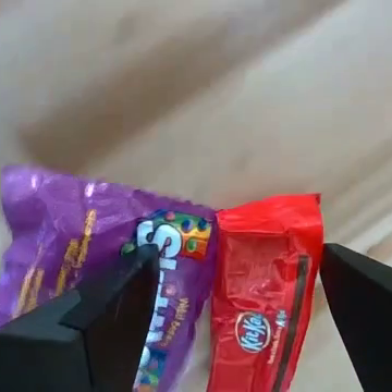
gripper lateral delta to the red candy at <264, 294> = 0.5cm to the right.
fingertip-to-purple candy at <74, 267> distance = 5.0cm.
